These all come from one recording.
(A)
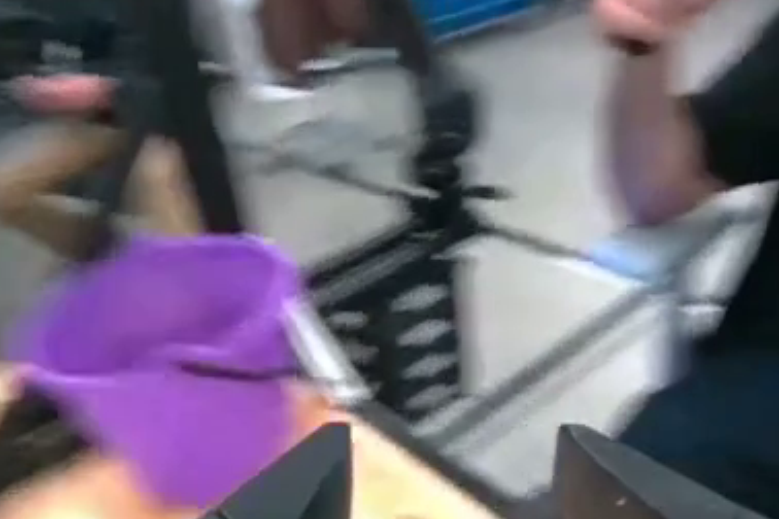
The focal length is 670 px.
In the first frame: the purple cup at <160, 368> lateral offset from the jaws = 132 millimetres left
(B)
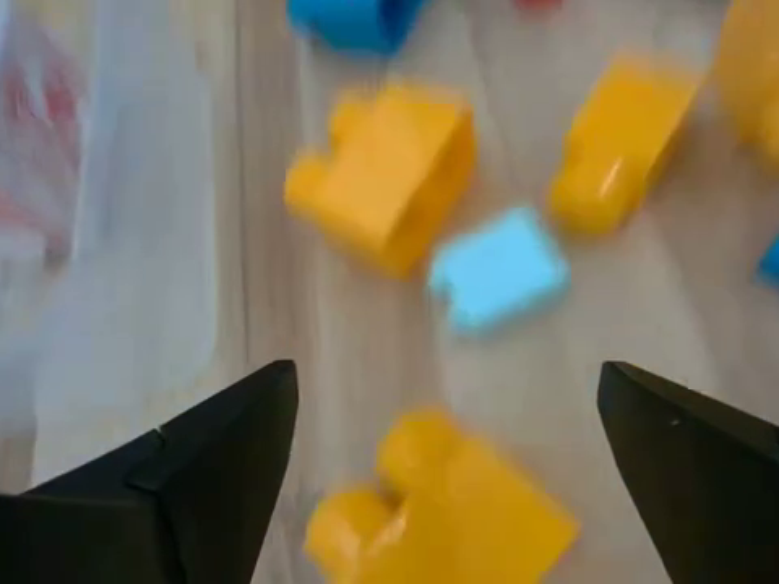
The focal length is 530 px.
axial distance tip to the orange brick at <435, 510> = 25 millimetres
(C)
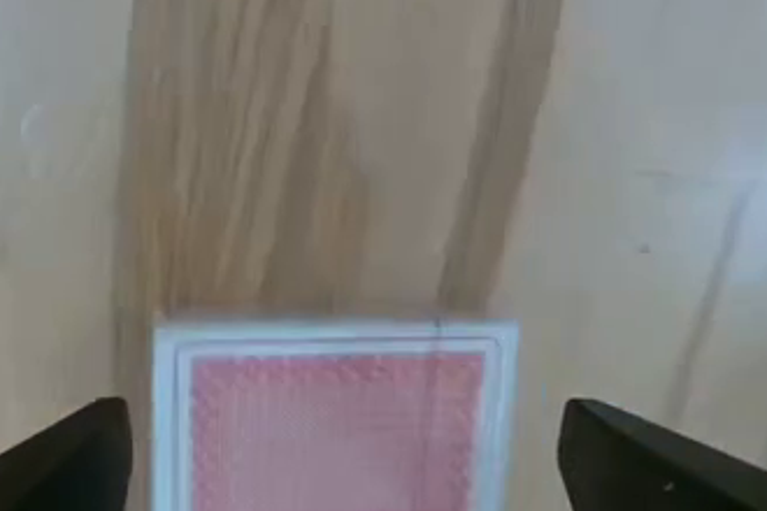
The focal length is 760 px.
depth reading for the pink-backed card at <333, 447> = 197 millimetres
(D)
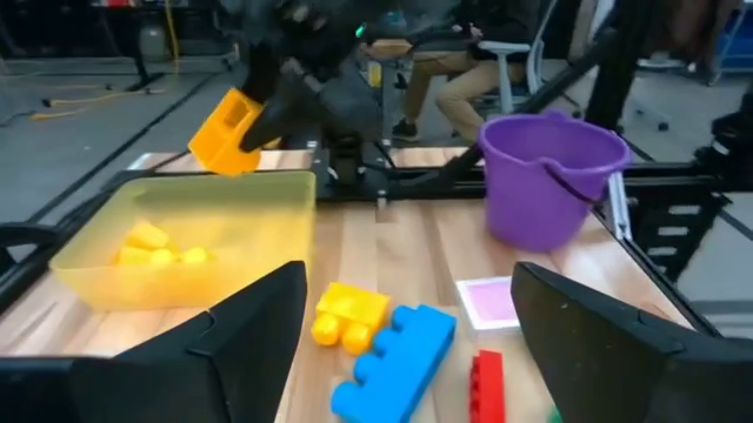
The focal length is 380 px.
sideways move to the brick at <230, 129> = 139 millimetres left
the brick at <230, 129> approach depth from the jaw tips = 235 millimetres
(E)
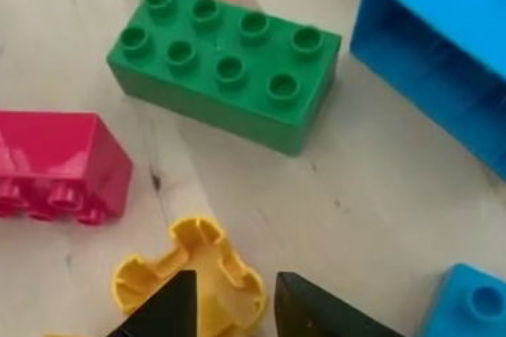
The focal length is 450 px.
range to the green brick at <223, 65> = 131 millimetres
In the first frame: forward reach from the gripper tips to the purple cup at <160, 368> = 214 millimetres
